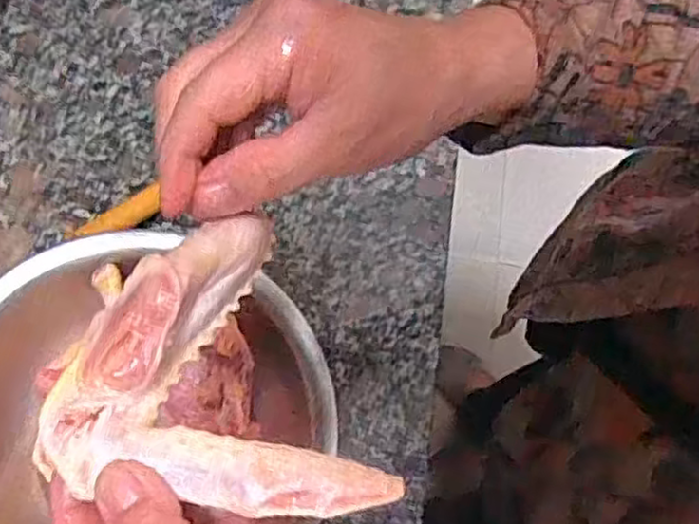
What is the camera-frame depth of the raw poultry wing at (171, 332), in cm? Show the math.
Edge pixels: (45, 481), (404, 481)
Actual size across the line of sight ≈ 12.2 cm
Size in pixels = 404 - 45 = 359 px
Focal length ≈ 710 px
Distance = focal length × actual size / size in pixels = 710 × 12.2 / 359 = 24.1 cm
